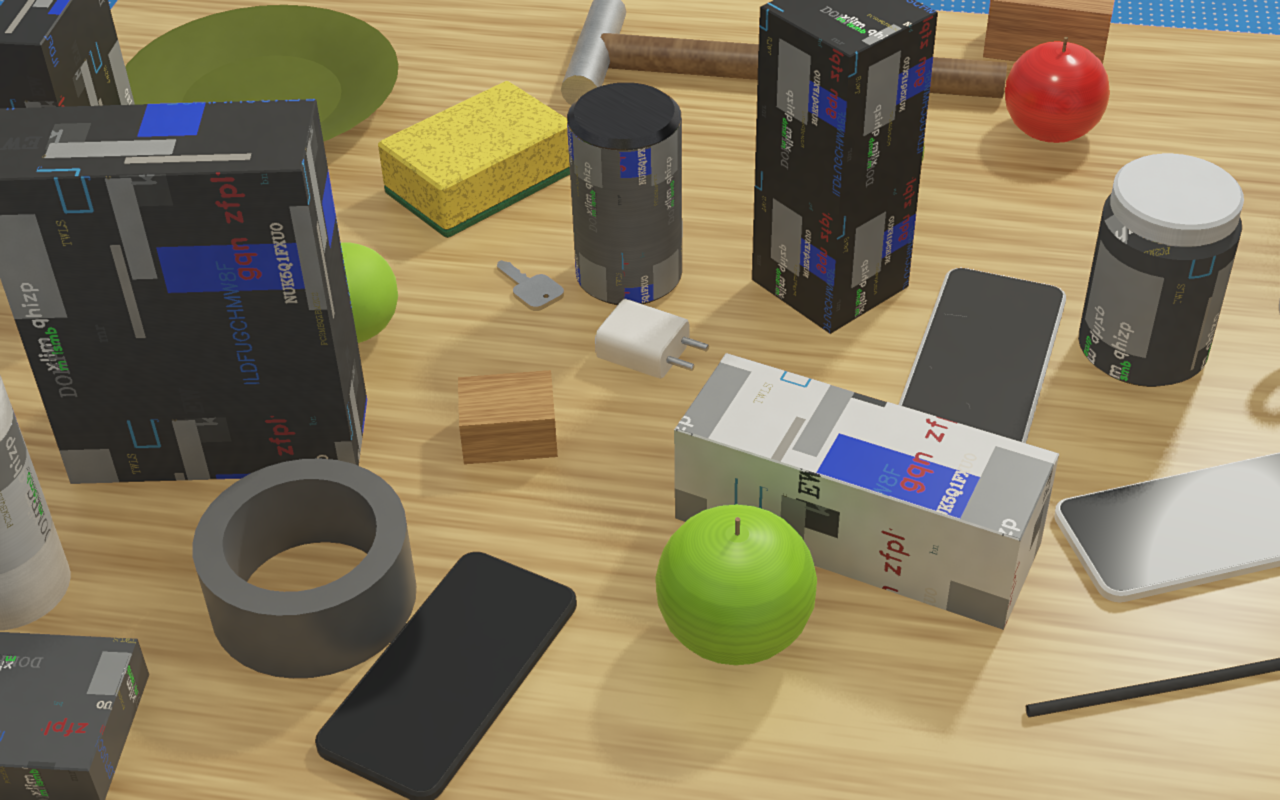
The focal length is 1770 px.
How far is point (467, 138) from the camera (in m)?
1.137
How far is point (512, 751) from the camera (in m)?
0.834
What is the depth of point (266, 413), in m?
0.937
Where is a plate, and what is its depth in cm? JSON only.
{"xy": [271, 62], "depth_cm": 127.6}
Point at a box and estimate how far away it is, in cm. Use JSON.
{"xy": [839, 151], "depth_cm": 96.2}
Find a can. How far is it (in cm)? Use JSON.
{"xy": [626, 192], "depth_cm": 101.0}
